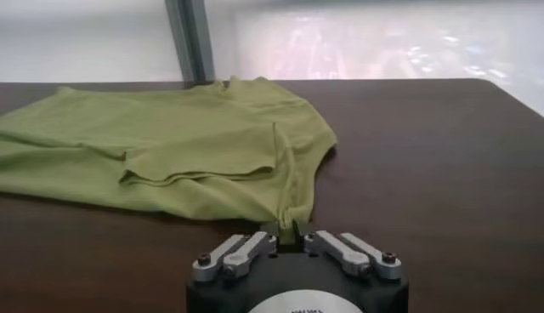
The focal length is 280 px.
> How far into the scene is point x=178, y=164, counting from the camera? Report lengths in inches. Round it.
about 12 inches
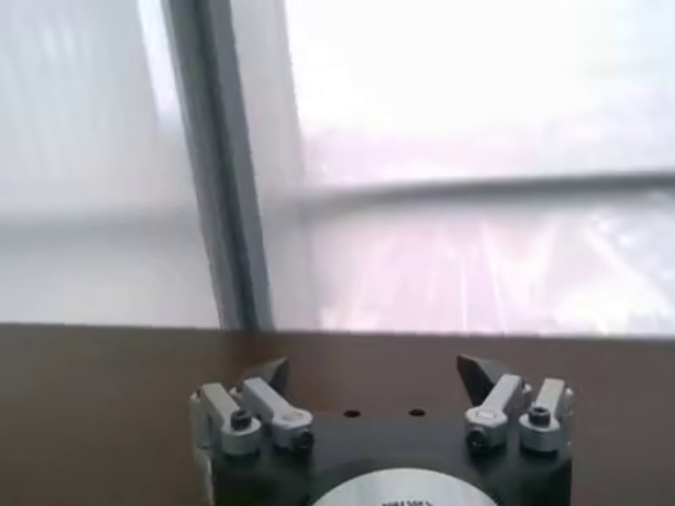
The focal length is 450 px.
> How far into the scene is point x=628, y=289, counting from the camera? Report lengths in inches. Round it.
about 26 inches
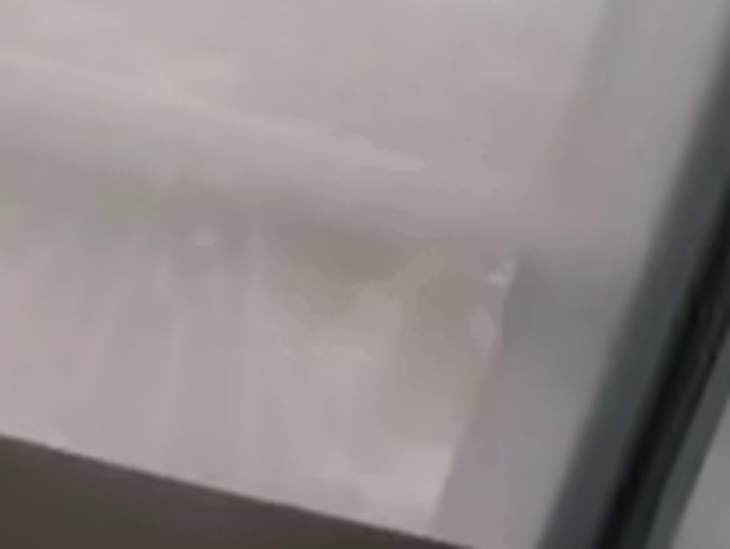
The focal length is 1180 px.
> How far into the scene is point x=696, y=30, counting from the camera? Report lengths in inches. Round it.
about 31 inches
